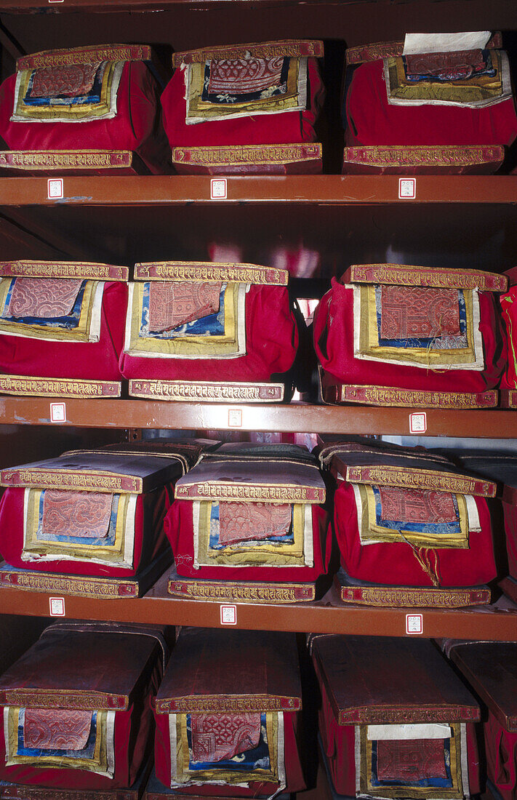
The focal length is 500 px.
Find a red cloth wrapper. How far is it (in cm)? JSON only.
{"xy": [389, 371], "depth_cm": 66.9}
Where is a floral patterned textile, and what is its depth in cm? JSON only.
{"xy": [419, 312], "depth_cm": 66.1}
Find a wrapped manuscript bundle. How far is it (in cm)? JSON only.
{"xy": [411, 337], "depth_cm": 65.6}
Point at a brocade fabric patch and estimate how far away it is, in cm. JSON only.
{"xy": [245, 78], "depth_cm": 66.6}
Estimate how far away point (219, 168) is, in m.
0.672
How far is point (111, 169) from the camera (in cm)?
68.2
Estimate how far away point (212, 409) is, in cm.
67.5
